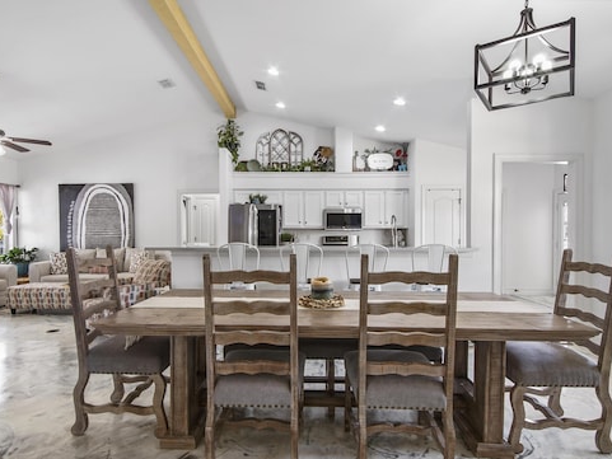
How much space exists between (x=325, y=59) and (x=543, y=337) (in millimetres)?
3295

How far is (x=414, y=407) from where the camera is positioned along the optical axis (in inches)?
69.5

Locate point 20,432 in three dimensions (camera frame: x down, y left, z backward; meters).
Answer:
(1.15, 1.61, -2.20)

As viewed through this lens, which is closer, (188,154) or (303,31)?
(303,31)

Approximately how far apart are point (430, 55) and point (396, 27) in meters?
0.53

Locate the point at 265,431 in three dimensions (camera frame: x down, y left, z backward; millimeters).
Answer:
(1136, 230, -2211)

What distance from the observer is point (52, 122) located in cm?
590

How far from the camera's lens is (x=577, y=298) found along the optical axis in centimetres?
425

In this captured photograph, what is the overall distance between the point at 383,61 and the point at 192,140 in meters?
4.31

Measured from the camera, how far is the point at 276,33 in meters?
3.69

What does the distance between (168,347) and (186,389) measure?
0.27 meters

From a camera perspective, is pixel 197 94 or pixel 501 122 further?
pixel 197 94

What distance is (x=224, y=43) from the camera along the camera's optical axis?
4215 millimetres

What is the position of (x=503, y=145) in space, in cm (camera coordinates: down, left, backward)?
(-86, -202, -408)

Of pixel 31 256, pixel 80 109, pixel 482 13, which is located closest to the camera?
pixel 482 13

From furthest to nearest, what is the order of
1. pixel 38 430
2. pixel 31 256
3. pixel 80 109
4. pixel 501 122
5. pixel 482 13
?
1. pixel 31 256
2. pixel 80 109
3. pixel 501 122
4. pixel 482 13
5. pixel 38 430

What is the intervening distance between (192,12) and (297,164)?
337cm

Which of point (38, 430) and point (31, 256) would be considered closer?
point (38, 430)

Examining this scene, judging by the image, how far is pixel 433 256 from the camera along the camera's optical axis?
3.43m

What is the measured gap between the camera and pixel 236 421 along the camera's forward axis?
1.89 meters

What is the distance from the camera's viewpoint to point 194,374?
2.17 metres

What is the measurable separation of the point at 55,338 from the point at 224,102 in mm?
3907

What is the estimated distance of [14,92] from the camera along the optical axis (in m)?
4.75
